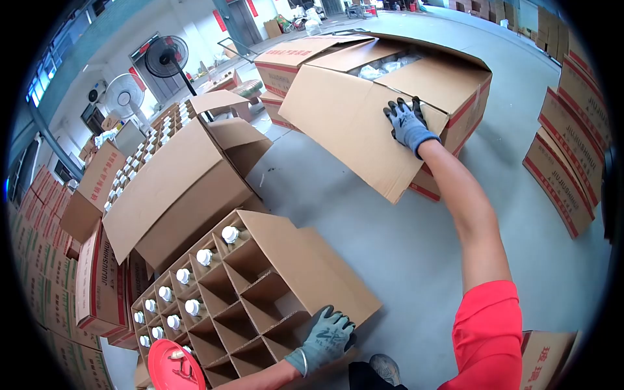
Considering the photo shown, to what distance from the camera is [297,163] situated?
3.825 feet

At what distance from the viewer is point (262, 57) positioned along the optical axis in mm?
1075

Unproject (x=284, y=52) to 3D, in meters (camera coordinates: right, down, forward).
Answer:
(-0.170, -0.848, 0.970)

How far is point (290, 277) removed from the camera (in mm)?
427

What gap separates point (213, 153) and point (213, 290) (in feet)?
1.426

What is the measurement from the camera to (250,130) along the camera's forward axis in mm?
959

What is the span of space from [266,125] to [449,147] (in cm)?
145.2

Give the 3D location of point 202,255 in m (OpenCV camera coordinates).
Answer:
(-0.324, 0.179, 0.502)

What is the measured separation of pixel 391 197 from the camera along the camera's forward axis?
49.6cm

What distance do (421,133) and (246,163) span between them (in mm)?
798

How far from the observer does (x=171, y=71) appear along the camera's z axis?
1.254 metres

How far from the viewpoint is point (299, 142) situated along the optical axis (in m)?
1.276

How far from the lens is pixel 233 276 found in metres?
0.466

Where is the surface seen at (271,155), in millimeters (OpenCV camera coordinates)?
(-294, -270, 1369)

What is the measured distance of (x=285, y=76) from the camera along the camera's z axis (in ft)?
3.124

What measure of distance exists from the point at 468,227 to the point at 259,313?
1.553ft
